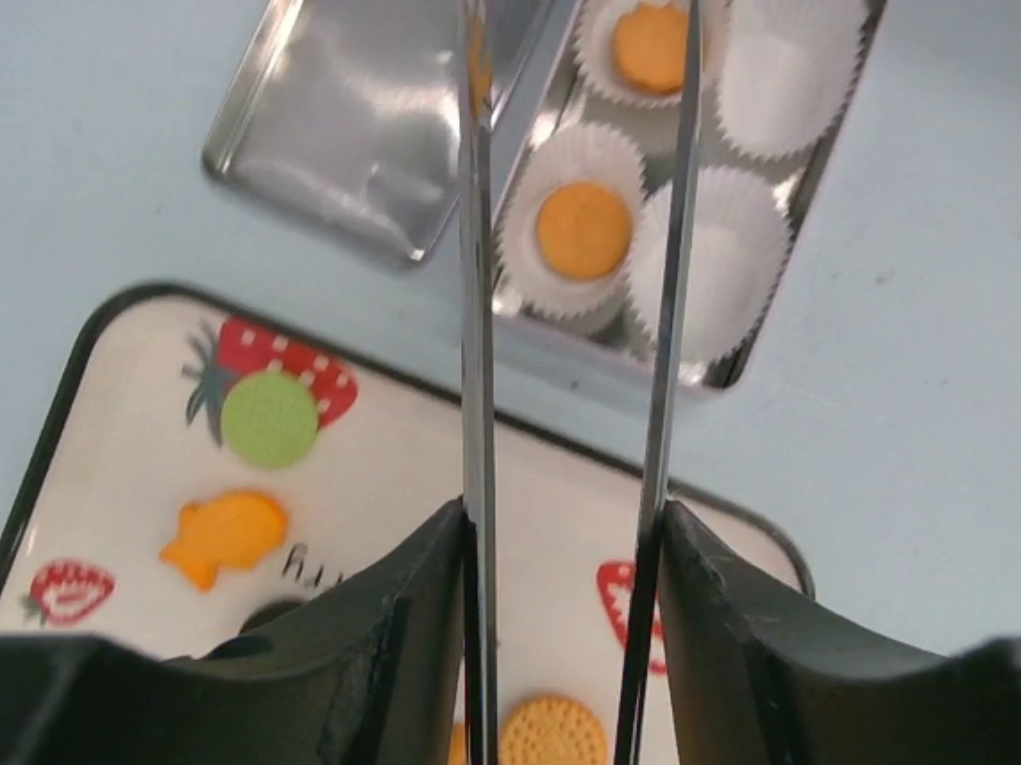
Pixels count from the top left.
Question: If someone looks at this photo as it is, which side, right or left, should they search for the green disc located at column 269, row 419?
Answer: Left

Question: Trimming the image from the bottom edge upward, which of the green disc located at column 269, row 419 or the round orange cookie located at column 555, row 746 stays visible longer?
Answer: The green disc

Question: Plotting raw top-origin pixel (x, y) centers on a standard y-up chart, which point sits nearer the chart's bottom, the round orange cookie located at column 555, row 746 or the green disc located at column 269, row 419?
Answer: The green disc

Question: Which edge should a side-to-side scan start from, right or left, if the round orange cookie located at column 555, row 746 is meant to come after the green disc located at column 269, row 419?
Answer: Left

